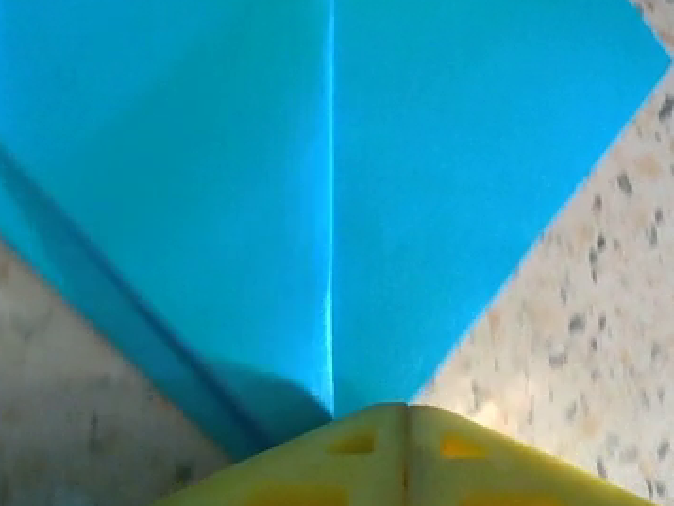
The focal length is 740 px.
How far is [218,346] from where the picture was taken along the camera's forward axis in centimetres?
8.8

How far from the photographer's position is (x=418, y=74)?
103 millimetres

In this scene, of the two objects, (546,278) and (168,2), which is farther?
(546,278)

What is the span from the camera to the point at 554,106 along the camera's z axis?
0.113 meters

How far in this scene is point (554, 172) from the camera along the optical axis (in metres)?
0.111

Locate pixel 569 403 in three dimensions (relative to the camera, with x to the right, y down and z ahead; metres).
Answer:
(0.035, 0.022, 0.109)

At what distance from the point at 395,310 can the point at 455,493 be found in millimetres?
31

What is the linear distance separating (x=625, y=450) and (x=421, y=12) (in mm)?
73

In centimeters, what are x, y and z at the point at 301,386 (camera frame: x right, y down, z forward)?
(-0.4, 1.6, 9.1)

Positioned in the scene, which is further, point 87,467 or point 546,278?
point 546,278

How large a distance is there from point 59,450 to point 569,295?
2.85 inches

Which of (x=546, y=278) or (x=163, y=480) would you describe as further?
(x=546, y=278)

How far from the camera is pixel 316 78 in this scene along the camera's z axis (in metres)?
0.097

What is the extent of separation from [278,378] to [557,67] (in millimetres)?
66

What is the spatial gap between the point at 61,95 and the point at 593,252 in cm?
8.0

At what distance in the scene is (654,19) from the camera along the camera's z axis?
4.86 inches

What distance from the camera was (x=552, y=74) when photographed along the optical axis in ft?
0.371

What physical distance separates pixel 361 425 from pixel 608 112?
6.7cm

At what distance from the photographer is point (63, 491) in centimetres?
8.4

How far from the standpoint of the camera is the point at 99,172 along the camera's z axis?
0.279ft

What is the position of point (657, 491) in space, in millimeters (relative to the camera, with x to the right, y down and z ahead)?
(50, 37, 113)
